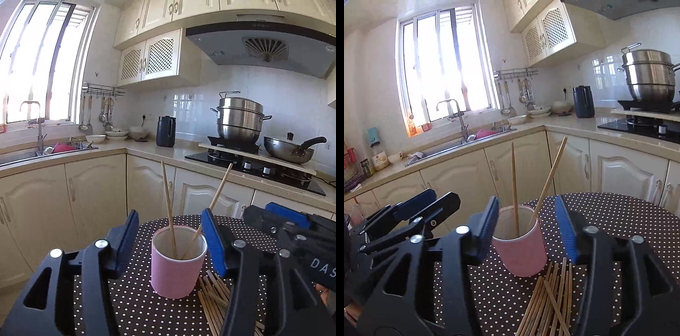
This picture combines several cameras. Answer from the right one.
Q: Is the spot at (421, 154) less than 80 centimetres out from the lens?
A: No.
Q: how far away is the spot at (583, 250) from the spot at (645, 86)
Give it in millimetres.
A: About 765 millimetres.
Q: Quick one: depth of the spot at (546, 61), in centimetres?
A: About 118.8 centimetres.
